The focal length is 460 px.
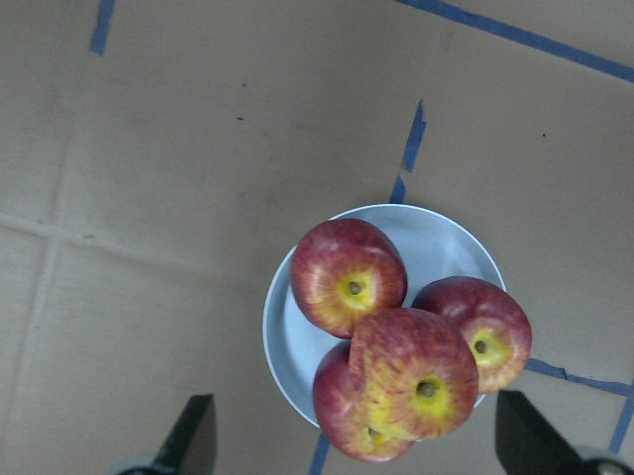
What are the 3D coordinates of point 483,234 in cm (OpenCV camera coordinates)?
(12.4, 0.0, 35.2)

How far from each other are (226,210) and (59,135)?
0.424ft

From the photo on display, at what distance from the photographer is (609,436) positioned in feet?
1.237

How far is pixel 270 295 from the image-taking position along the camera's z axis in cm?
33.2

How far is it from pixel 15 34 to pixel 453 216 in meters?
0.341

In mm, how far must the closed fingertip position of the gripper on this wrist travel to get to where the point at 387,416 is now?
76

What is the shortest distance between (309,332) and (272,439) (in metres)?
0.093

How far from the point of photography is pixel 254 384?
0.356 m

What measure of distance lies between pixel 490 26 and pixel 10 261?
39.3cm

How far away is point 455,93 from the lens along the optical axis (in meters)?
0.339

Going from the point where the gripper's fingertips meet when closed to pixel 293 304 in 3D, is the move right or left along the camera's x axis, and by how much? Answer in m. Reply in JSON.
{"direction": "left", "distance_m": 0.033}

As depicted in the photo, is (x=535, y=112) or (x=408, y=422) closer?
(x=408, y=422)

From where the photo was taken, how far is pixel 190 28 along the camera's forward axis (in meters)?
0.324

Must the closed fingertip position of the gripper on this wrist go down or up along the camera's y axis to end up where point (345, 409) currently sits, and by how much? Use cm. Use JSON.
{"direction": "down", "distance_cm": 5.3}

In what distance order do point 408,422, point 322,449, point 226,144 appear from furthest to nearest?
point 322,449 → point 226,144 → point 408,422

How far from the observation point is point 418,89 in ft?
1.108

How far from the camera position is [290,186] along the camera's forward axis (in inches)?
13.40

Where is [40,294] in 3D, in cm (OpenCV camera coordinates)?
(-21.0, 4.5, 33.8)

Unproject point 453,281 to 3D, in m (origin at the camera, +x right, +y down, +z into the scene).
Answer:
(0.087, 0.032, 0.306)

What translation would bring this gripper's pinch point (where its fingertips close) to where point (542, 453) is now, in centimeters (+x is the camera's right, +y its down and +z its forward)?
(4.4, -0.5, -4.5)

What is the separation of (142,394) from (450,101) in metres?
0.322

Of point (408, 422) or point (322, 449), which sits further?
point (322, 449)

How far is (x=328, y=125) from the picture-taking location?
0.337m

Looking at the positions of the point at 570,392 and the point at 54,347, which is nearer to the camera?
the point at 54,347

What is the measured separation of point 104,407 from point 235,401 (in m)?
0.100

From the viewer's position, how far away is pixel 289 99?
33.4cm

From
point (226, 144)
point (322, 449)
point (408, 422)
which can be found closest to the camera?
point (408, 422)
